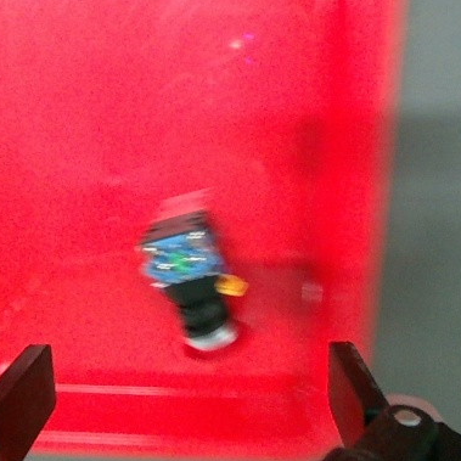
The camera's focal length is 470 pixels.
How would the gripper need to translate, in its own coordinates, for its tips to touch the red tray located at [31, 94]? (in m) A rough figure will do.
0.09 to the left / 0.11 up / 0.08 forward
